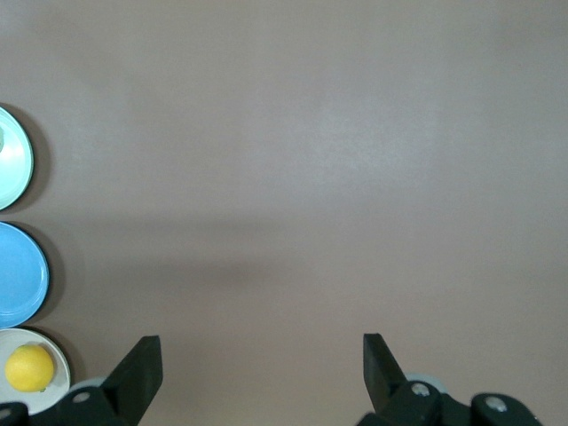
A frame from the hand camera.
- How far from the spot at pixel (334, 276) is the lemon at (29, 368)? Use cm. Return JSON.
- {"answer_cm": 54.8}
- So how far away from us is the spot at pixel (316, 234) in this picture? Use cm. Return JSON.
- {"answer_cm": 60.3}
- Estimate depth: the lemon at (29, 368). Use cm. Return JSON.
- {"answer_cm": 58.4}
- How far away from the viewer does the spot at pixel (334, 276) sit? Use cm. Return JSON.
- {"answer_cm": 60.9}
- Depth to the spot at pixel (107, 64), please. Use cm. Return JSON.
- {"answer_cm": 58.3}
